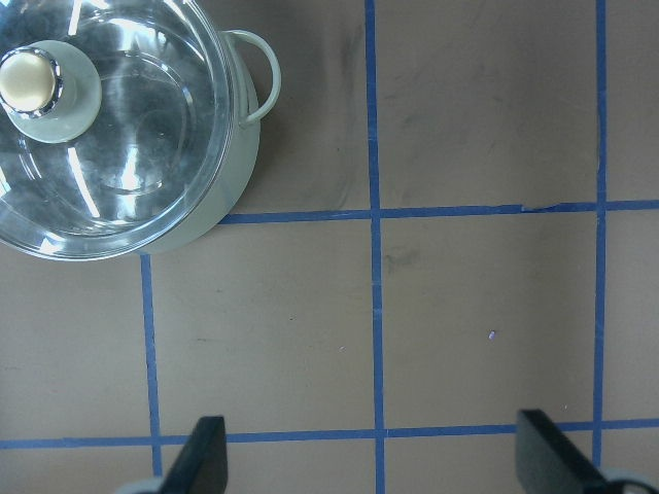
- find the forward offset of the lid at <115, 124> from the fingertips along the approach axis
(Unit: cm) Digits only.
= 23.8
- Move the jaws to point at the lid at <115, 124>: how far each way? (Unit: cm)
= 18.7 left; 13.7 up
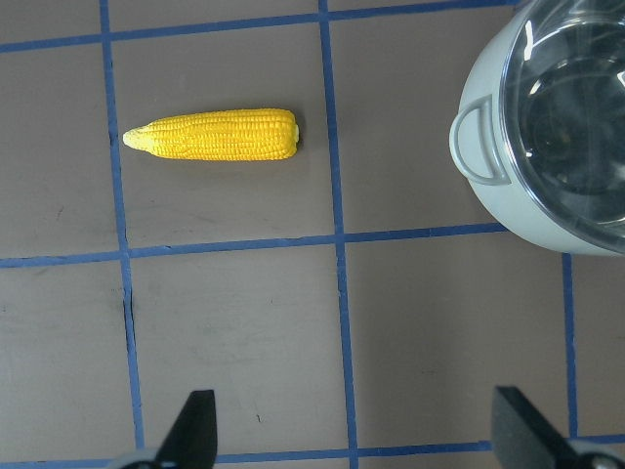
- find the forward offset of the lid from the fingertips along the approach axis
(Unit: cm) Digits only.
= 28.2
- Move the jaws to point at the lid: how far each way? (Unit: cm)
= 22.1 right; 17.3 up
